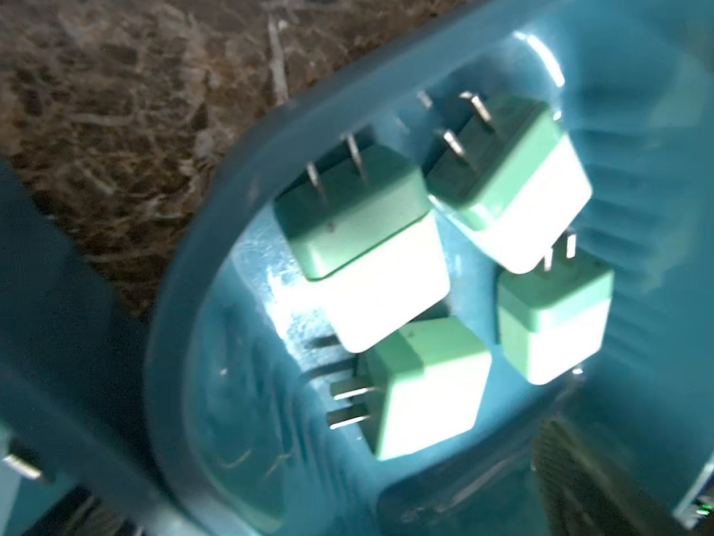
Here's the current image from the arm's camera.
**Question:** whats the distance gripper tips -> the mint green plug at (427, 367)
**Answer:** 0.049 metres

